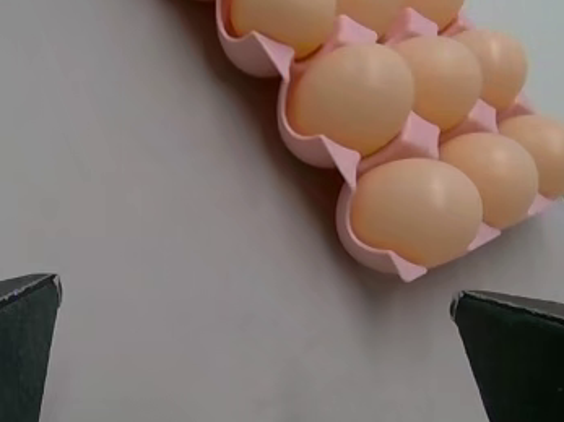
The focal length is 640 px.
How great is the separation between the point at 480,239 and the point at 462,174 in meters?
0.026

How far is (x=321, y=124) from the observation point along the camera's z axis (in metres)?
0.232

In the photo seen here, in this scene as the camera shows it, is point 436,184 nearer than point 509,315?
No

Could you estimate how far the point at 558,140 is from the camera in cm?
27.5

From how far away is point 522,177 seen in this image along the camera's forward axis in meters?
0.247

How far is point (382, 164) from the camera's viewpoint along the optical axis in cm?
24.1

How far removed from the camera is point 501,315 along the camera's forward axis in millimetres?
91

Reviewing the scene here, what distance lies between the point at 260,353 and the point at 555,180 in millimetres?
151

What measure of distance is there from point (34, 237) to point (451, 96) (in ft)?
0.534

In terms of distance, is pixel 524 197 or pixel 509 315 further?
pixel 524 197

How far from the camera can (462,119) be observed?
0.266 meters

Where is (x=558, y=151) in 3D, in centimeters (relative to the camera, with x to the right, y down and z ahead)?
(11.1, -2.4, 27.4)

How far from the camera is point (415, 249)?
219 mm

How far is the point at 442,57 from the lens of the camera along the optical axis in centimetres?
25.5

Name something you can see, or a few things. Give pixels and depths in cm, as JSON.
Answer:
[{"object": "carton", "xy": [249, 51], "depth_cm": 23.9}]

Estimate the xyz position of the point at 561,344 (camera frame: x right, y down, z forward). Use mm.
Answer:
(32, 16, 77)

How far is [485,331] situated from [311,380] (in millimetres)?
116
